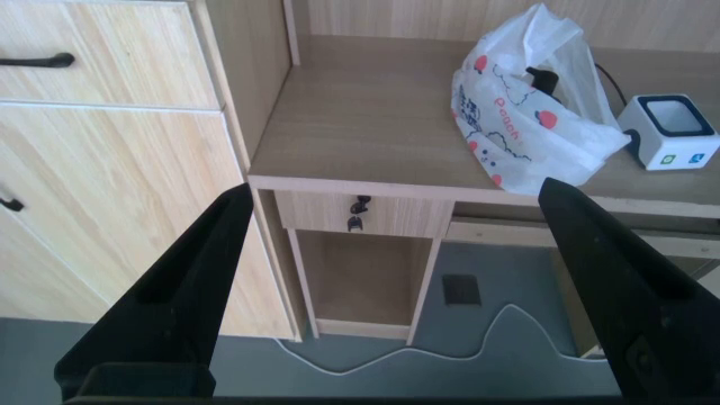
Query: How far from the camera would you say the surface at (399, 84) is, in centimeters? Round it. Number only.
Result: 66
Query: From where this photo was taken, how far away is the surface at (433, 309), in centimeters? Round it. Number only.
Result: 105
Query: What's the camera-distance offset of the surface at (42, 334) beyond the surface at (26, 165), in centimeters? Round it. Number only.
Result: 47
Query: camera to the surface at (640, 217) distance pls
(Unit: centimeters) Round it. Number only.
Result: 58
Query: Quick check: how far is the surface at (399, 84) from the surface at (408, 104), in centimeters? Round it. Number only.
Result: 6
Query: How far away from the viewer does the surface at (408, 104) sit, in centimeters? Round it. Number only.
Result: 62
